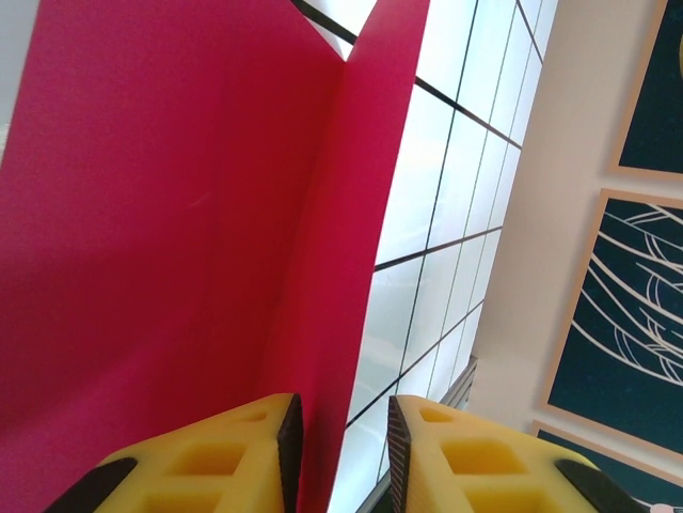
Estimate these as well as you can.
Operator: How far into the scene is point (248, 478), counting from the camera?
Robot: About 0.060 m
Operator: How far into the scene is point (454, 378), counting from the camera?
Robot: About 0.526 m
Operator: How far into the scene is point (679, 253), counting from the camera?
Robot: About 0.513 m
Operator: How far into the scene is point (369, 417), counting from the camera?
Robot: About 0.290 m
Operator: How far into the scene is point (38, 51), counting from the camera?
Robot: About 0.077 m
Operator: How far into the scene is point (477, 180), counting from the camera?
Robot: About 0.375 m
